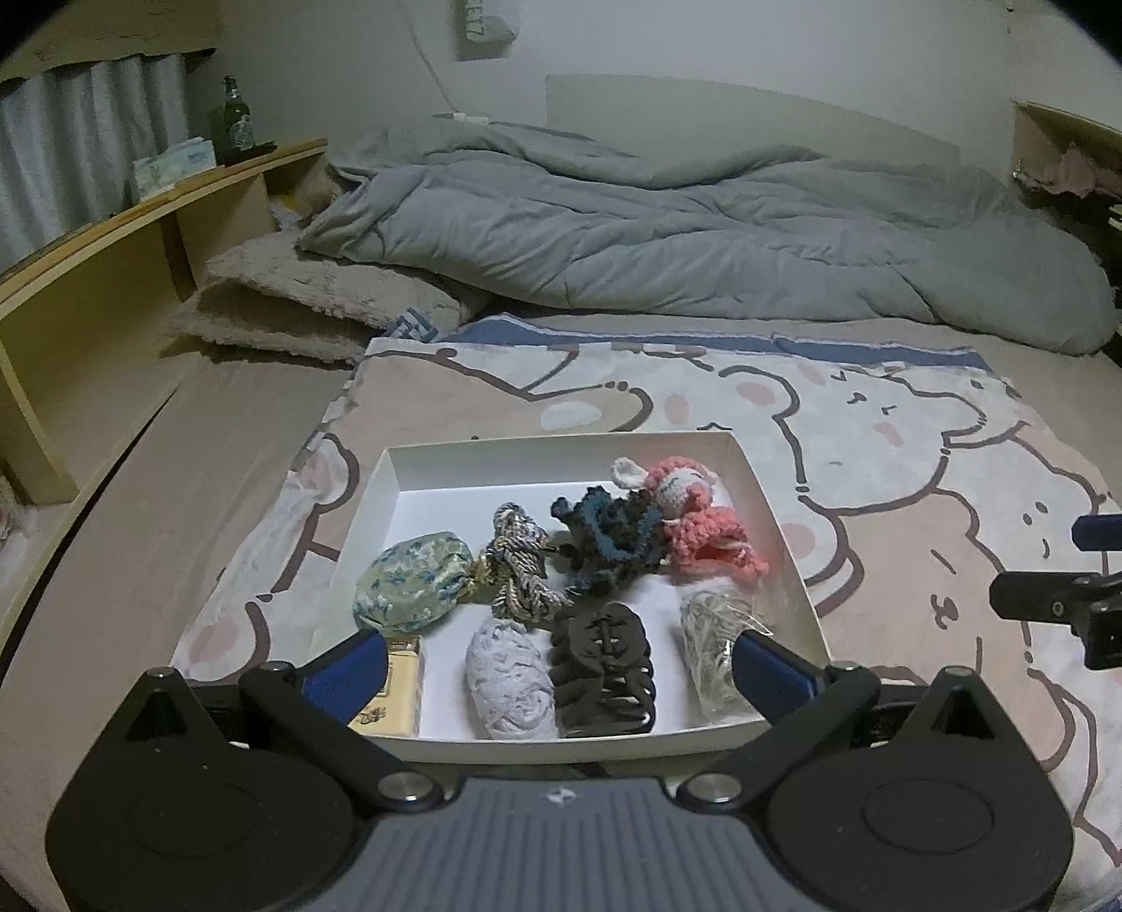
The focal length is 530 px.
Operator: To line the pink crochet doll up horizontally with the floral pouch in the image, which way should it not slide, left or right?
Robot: right
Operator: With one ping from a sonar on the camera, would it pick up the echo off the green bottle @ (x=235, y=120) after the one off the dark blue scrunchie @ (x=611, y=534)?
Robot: yes
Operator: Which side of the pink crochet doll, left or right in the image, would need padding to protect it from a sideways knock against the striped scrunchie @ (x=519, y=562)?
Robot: left
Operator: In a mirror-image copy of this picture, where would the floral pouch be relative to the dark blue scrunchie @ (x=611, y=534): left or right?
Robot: right
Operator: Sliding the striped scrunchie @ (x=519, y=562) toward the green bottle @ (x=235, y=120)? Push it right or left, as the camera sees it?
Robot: left
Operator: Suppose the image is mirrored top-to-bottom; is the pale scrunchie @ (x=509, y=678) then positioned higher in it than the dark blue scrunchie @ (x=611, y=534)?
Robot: yes
